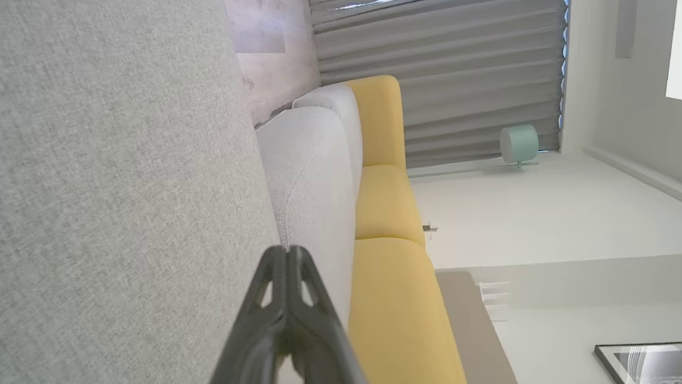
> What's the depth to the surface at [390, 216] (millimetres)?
1938mm
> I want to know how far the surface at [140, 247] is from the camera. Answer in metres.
0.161m
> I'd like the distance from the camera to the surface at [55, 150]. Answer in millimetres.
124mm
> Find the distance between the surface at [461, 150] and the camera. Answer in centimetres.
373.1cm
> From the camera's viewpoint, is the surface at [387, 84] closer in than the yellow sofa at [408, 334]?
no
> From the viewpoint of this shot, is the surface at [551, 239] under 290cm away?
yes
